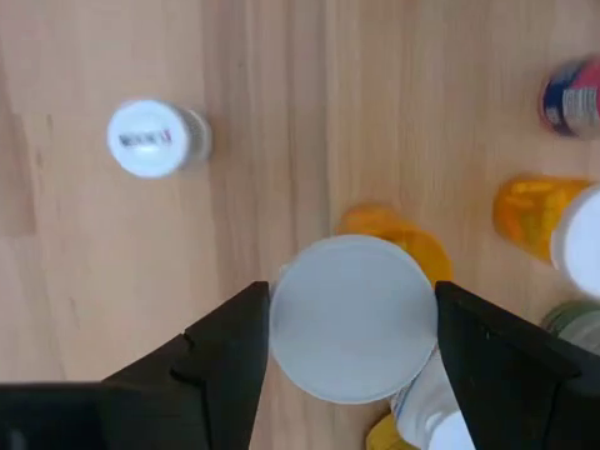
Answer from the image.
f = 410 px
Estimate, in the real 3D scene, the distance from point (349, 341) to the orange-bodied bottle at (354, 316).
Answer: 0.007 m or so.
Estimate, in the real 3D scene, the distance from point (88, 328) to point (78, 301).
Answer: 0.019 m or so.
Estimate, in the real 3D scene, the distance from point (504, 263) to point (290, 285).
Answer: 0.156 m or so.
